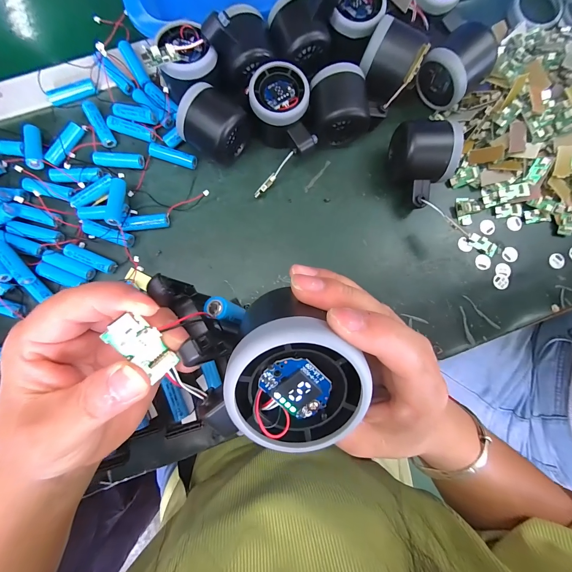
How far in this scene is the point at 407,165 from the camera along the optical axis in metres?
0.278

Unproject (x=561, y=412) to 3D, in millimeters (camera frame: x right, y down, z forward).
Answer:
(386, 177, 394)

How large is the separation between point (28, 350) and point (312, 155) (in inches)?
11.83

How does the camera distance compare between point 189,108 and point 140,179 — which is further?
point 140,179

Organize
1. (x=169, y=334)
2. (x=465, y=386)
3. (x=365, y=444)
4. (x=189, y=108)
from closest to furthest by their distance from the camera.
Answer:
1. (x=169, y=334)
2. (x=365, y=444)
3. (x=189, y=108)
4. (x=465, y=386)

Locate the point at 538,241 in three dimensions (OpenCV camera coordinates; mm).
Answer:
(285, -50, 317)

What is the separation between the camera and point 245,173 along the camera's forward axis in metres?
0.317

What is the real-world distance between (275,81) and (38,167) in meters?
0.257

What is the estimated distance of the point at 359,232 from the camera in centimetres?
31.2

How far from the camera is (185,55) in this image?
0.267m

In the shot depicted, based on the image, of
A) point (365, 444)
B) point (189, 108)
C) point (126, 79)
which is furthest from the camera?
point (126, 79)

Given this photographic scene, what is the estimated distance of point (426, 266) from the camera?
1.025 ft

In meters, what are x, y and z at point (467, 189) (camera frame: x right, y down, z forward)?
(0.208, -0.110, 0.323)

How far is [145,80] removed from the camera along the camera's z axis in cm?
30.7

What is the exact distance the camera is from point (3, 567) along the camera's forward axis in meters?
0.167

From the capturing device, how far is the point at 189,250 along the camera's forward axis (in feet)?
1.017

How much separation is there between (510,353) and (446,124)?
384 millimetres

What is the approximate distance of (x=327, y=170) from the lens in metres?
0.319

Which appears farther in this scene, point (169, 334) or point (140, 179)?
point (140, 179)

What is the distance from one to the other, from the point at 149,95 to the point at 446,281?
38.2 centimetres

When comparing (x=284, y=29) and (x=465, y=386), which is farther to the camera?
(x=465, y=386)

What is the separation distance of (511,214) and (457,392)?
31.9cm

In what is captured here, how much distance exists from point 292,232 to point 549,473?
557 mm
